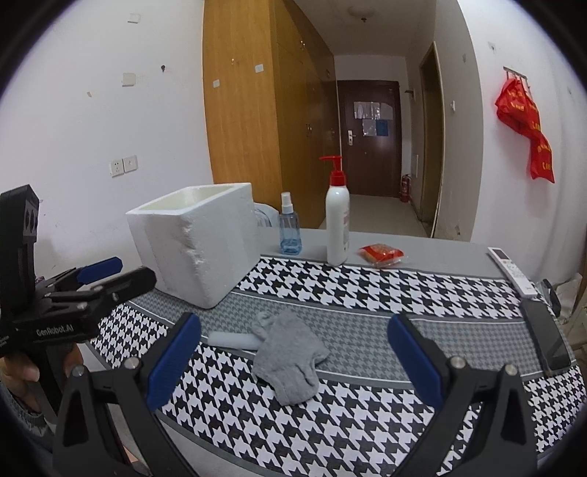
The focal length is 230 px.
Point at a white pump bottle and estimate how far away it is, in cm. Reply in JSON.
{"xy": [338, 220], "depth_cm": 38.0}
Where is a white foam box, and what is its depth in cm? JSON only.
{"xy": [198, 239], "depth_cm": 28.8}
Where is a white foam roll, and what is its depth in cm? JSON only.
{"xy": [231, 339], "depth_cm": 26.4}
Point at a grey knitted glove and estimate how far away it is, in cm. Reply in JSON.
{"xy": [290, 356], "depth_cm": 23.2}
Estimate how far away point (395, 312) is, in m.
0.297
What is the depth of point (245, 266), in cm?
41.1
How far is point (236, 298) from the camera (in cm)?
35.6
